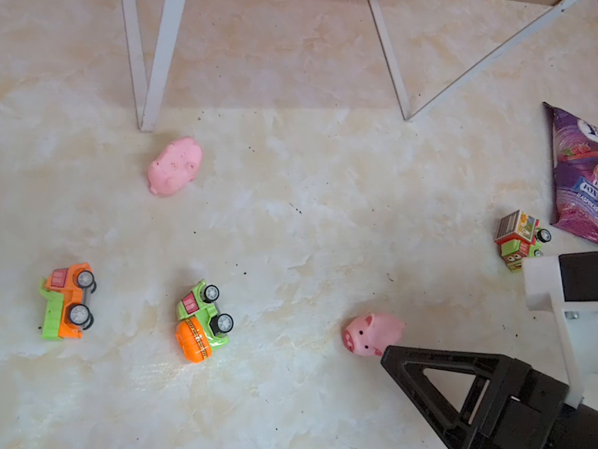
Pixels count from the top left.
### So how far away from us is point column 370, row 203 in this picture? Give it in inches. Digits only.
16.2

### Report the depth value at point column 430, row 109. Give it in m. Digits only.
0.445

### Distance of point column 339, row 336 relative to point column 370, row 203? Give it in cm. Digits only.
12.9

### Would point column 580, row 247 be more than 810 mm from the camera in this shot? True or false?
false

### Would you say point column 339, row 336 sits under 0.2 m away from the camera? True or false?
false

